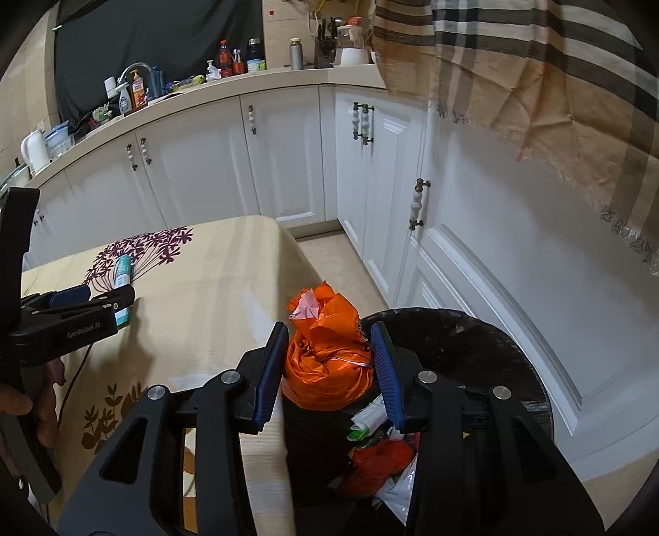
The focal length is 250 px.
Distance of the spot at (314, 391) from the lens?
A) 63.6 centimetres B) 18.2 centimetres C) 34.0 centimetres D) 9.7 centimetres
D
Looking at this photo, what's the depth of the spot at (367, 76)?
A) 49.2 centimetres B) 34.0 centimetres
A
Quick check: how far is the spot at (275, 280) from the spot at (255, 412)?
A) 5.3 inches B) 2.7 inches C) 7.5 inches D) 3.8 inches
A
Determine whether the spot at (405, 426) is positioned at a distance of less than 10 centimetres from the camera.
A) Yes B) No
A
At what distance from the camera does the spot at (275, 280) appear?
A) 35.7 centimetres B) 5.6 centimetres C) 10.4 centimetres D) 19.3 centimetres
D
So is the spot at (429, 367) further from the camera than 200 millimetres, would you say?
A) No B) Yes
B
